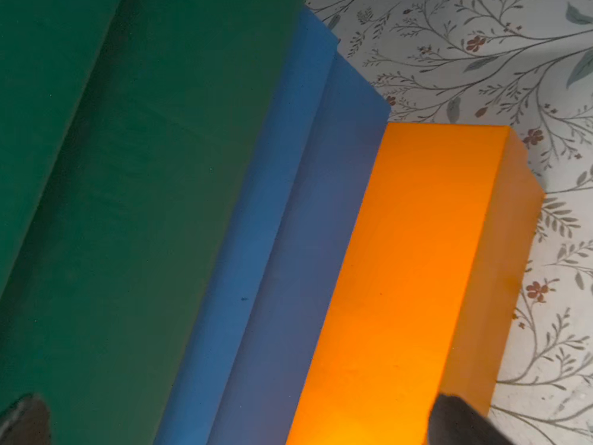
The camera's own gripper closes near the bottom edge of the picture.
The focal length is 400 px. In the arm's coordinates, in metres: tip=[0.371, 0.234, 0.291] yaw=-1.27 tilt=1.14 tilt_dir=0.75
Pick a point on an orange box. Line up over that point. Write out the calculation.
Orange box: at (417, 324)
Where the gripper would land: (526, 427)
Gap right in the picture ≈ -0.017 m
Gap up in the picture ≈ 0.047 m
Picture right, in the arm's axes = (cos(yaw), sin(yaw)) = (cos(-1.27), sin(-1.27)) = (0.296, -0.955)
Picture up, in the arm's axes = (-sin(yaw), cos(yaw)) = (0.955, 0.296)
Move = gap right × picture right + gap up × picture up = -0.017 × (0.296, -0.955) + 0.047 × (0.955, 0.296) = (0.040, 0.030) m
Goal = tip + move = (0.371, 0.234) + (0.040, 0.030) = (0.411, 0.264) m
Distance to move = √(0.040² + 0.030²) = 0.050 m
Lined up to begin with (within 0.02 m)? 0.050 ≥ 0.02, so no
